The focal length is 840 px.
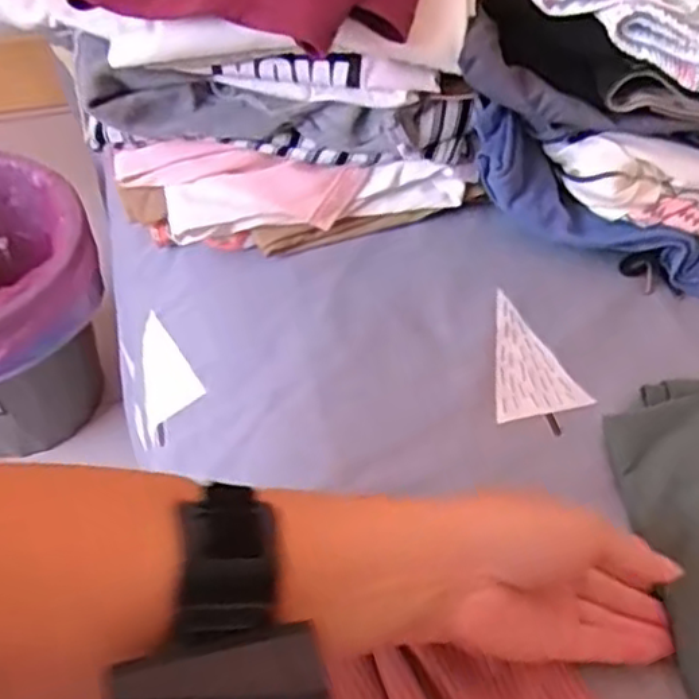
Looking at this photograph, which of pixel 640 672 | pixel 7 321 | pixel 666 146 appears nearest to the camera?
pixel 640 672

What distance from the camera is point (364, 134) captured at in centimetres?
53.6

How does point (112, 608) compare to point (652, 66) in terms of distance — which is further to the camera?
point (652, 66)

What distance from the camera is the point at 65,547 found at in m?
0.290

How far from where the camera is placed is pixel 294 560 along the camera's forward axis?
0.313m

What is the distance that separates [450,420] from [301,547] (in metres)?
0.193

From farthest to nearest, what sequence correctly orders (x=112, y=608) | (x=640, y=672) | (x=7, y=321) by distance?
1. (x=7, y=321)
2. (x=640, y=672)
3. (x=112, y=608)

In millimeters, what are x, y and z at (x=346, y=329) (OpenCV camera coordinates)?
(-1, -13, 527)

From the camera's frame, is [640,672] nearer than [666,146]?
Yes

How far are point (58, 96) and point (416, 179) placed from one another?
0.950 meters

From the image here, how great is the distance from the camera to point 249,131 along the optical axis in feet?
1.786

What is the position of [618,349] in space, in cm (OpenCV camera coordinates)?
(17.3, 0.0, 52.5)

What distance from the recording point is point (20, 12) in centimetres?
54.1

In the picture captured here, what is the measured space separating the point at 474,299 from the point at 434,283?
0.028 meters

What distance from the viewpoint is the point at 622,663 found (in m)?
0.389

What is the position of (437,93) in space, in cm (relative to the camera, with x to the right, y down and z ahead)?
(5.7, -16.3, 53.1)

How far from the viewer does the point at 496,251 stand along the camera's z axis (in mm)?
556

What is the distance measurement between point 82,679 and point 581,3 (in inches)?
17.22

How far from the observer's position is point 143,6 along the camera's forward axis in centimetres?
48.8

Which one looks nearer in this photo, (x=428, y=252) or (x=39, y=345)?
(x=428, y=252)

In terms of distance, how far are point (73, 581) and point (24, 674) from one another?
0.037 meters

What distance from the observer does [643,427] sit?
0.470m

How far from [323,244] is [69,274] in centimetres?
35.9
